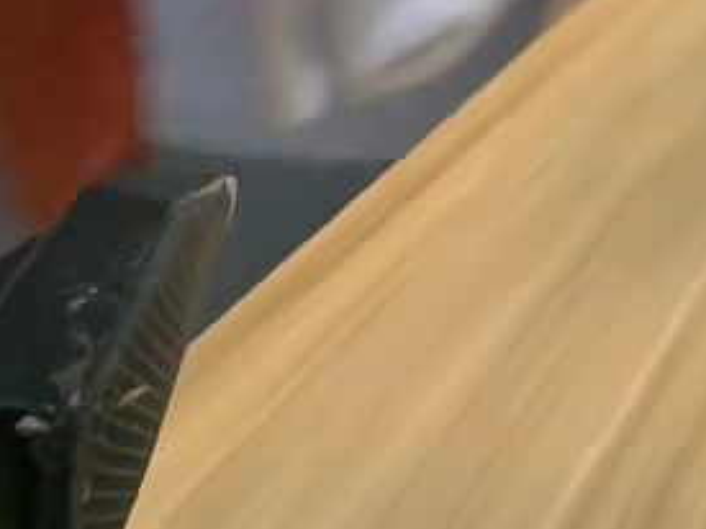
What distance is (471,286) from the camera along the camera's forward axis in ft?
0.88

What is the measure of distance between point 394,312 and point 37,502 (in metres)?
0.20

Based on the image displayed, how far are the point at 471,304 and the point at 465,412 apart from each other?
0.112ft

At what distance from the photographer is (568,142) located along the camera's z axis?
1.004 ft

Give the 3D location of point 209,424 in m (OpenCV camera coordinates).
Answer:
(-0.033, 0.038, 0.246)

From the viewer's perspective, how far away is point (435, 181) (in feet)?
0.98

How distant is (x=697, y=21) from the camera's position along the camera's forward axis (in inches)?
13.65

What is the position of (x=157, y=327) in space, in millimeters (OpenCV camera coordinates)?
(-15, 5, 79)

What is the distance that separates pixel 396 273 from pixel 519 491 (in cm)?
7.3

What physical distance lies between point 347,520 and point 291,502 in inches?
0.53

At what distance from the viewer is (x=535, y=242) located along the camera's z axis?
0.28 metres

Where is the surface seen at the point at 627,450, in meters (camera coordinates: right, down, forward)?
(0.064, 0.044, 0.231)

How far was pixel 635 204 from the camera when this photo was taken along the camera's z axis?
0.940 ft

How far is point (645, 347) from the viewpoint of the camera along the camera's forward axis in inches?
9.88

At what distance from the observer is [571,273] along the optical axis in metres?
0.27

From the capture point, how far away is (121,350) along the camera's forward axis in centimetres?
7.1

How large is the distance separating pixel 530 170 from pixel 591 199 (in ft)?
0.07
